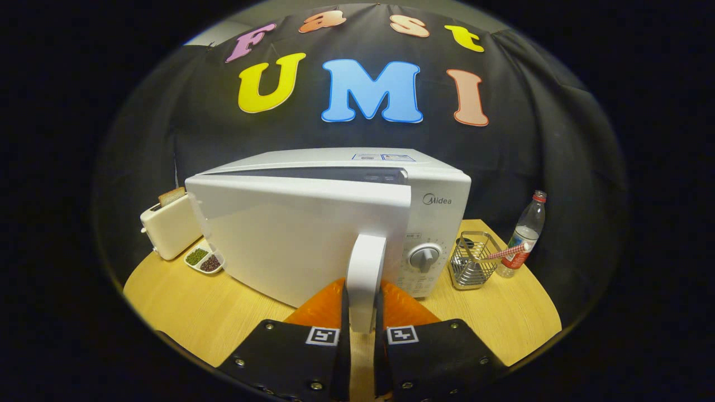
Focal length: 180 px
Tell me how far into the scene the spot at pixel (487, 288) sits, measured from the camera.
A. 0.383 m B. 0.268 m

B

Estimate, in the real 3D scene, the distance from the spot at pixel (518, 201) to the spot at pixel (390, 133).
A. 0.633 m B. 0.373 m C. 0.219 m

A

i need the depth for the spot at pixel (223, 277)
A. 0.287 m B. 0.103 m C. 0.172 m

A

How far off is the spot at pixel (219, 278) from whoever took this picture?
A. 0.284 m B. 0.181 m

A

